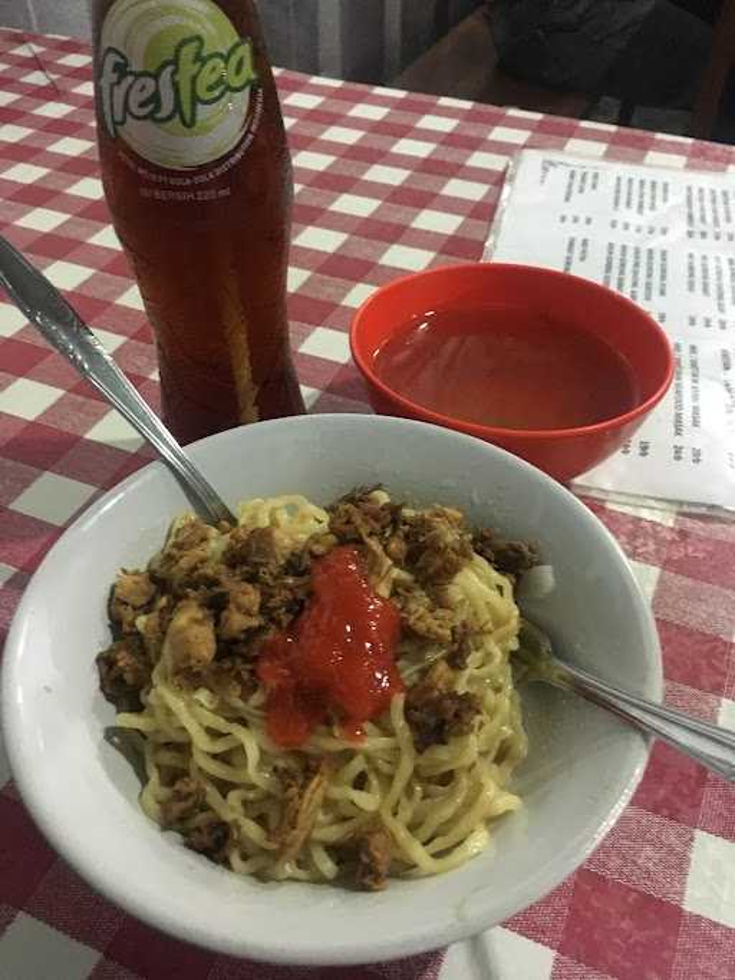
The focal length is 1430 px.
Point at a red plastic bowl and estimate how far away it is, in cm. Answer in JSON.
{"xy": [537, 300], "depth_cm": 51.2}
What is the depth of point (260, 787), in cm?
38.1
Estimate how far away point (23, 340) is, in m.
0.559
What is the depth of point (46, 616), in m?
0.379
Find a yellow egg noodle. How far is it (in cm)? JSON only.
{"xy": [358, 772], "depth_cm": 38.1}
